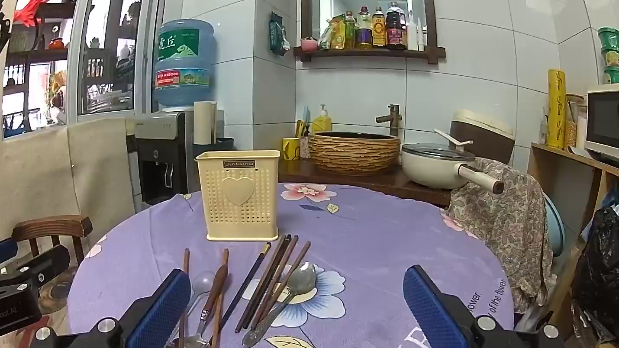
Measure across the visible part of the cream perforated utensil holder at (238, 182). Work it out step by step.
True size ≈ 13.0 cm
Edges: (202, 195), (276, 195)
Size in the image = 276 - 202 = 74 px
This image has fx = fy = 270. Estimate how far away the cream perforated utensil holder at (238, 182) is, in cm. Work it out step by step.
Distance from the camera = focal length * true size / size in the image = 270 * 13.0 / 74 = 47.4 cm
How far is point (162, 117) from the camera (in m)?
0.920
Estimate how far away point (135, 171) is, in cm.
108.1
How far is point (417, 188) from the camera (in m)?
0.841
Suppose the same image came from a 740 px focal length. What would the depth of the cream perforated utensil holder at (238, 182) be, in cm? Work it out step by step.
Distance from the camera = focal length * true size / size in the image = 740 * 13.0 / 74 = 130.0 cm
